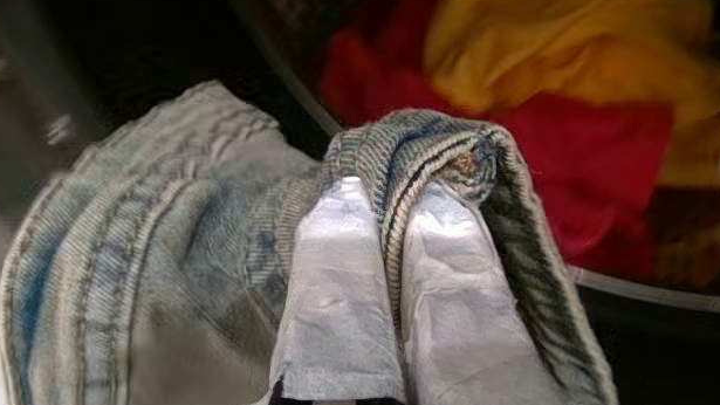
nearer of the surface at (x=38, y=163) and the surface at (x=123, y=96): the surface at (x=123, y=96)
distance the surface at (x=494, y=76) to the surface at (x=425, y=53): 6 cm
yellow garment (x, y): (x=567, y=28)
